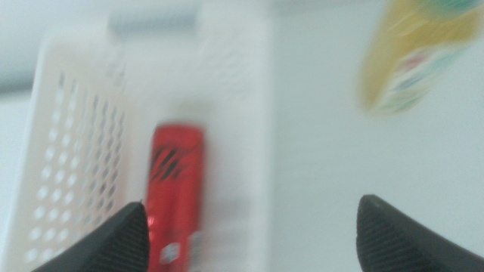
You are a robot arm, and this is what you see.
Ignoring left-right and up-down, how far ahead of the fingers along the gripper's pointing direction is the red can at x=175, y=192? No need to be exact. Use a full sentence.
Along where the gripper points, the separation between its tips and the red can at x=175, y=192 is 17 centimetres.
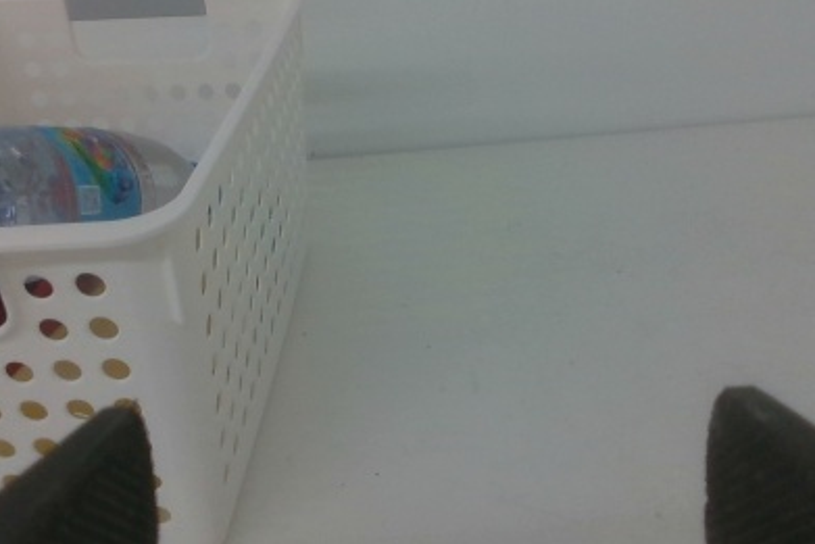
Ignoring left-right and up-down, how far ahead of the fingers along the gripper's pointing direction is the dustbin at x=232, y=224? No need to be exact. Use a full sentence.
Along where the gripper points, the separation between its tips and the dustbin at x=232, y=224 is 19 centimetres.
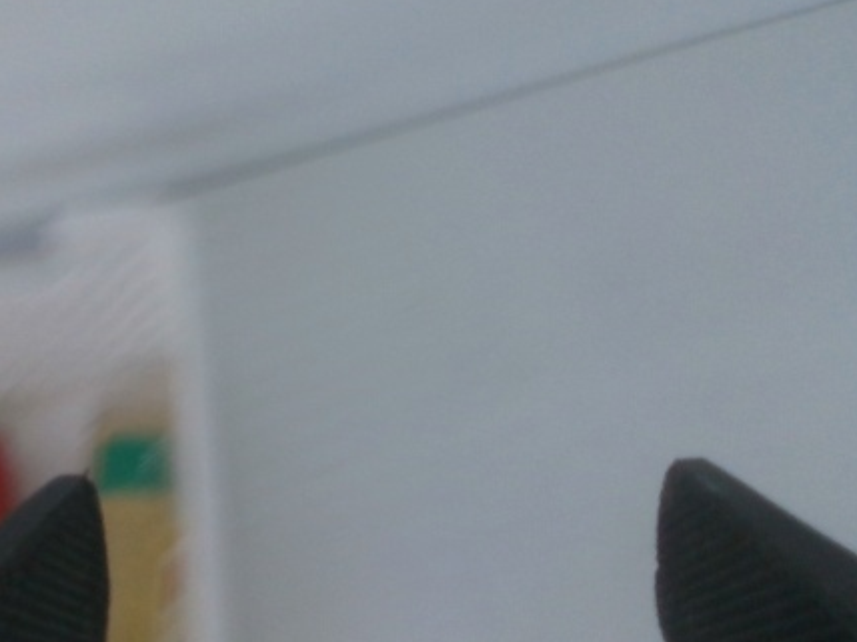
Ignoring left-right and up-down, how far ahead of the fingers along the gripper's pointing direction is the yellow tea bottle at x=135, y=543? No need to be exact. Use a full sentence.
Along where the gripper points, the separation between its tips and the yellow tea bottle at x=135, y=543 is 27 centimetres.
